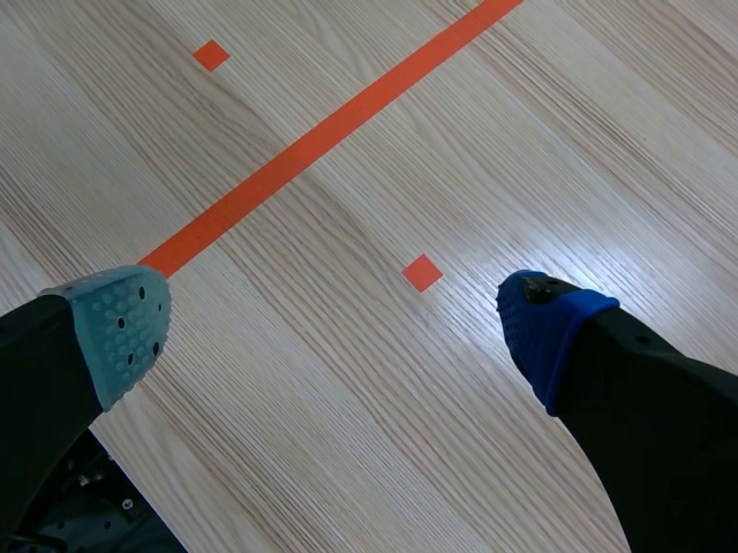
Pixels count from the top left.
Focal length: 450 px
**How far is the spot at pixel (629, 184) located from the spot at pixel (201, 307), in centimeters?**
roughly 31.1 centimeters

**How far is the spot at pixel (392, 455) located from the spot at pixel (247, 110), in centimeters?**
roughly 25.0 centimeters

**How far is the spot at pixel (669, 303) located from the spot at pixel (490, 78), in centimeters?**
roughly 20.7 centimeters

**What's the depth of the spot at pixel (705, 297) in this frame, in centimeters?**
roughly 31.2 centimeters

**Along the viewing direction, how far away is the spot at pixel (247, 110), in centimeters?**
roughly 31.6 centimeters

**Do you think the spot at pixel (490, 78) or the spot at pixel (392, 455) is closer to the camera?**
the spot at pixel (392, 455)

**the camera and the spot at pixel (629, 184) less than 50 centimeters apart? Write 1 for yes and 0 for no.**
1

